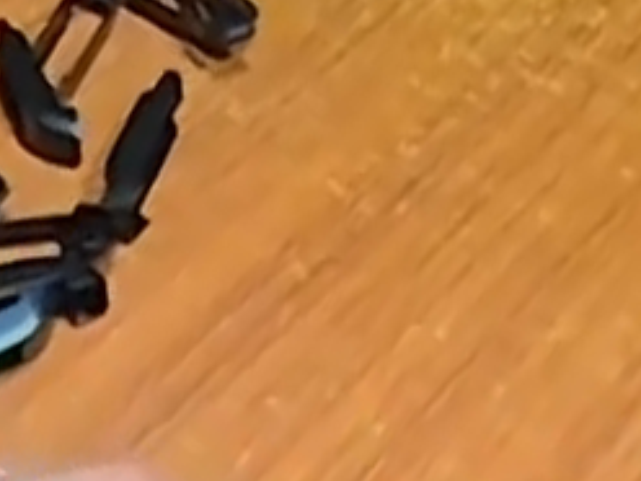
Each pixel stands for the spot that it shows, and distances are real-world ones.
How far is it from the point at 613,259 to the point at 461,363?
56 millimetres

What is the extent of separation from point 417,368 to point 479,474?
0.115 ft

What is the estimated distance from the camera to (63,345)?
0.463 m

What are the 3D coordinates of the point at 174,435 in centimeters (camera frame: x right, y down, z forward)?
(-3.8, 5.0, 44.9)

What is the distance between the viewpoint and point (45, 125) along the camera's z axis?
500 mm

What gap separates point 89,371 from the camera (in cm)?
45.8

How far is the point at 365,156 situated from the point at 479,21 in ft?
0.220

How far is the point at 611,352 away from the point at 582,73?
0.339ft

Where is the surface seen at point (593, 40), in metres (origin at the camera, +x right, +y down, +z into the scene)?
(0.083, -0.061, 0.541)

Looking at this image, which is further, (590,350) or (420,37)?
(420,37)

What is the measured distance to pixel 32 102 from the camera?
1.648 ft

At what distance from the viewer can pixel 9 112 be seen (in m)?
0.512

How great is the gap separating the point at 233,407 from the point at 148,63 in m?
0.121

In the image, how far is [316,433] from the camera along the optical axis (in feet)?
1.475

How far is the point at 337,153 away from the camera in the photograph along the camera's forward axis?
1.681 feet

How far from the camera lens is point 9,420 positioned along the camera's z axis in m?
0.449

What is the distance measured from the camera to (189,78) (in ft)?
1.749

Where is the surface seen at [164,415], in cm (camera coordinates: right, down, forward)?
(-4.1, 4.5, 45.3)

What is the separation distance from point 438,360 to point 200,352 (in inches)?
2.46
